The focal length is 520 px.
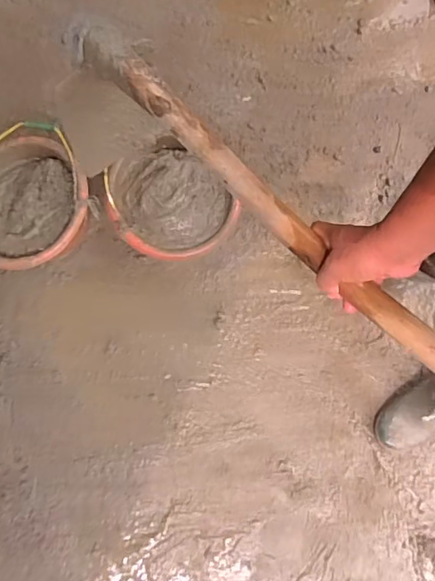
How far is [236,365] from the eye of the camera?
4.040 ft

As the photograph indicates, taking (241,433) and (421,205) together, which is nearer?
(421,205)

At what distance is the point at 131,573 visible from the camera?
1188 mm

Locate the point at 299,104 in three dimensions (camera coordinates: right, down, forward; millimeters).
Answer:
(216, -492, 1303)

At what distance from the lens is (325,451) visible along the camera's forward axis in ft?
3.95

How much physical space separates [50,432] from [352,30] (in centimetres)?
126.0

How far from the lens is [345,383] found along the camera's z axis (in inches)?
48.10

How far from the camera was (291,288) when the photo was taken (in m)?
1.25

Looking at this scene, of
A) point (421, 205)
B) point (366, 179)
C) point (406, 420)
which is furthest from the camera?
point (366, 179)

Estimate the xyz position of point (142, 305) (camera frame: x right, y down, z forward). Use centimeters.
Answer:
(-17.5, 2.4, 126.4)

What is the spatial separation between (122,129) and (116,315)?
1.784ft

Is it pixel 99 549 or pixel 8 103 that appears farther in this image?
pixel 8 103

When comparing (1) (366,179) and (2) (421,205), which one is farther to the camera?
(1) (366,179)

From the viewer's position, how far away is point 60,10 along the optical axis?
136.2cm

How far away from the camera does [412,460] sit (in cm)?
118.4

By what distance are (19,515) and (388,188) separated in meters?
1.12

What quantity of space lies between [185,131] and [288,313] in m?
0.69

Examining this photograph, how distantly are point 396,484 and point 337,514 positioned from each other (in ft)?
0.47

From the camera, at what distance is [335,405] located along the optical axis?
1217mm

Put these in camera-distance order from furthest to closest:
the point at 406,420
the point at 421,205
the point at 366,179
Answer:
the point at 366,179 → the point at 406,420 → the point at 421,205

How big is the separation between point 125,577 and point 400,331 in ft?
3.00

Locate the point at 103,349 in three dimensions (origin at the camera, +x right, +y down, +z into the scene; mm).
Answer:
(-263, 125, 1257)

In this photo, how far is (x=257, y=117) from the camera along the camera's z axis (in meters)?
1.31
